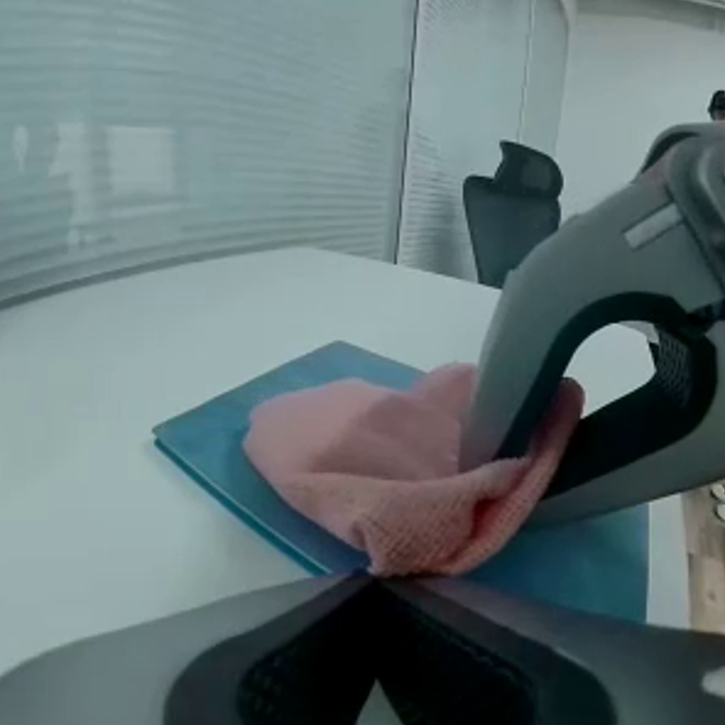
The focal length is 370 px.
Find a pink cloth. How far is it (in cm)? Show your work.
Position in the image: (358, 456)
Opposite edges: (260, 470), (554, 470)
Span in pixels = 554 − 260 = 294 px
Physical span ≈ 11.1 cm
Distance from the camera = focal length × physical span ÷ span in pixels = 370 × 11.1 ÷ 294 = 14.0 cm
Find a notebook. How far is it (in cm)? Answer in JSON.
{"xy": [589, 564], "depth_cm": 12.8}
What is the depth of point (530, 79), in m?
1.436
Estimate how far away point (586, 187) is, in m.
2.341
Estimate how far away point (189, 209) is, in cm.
49.7
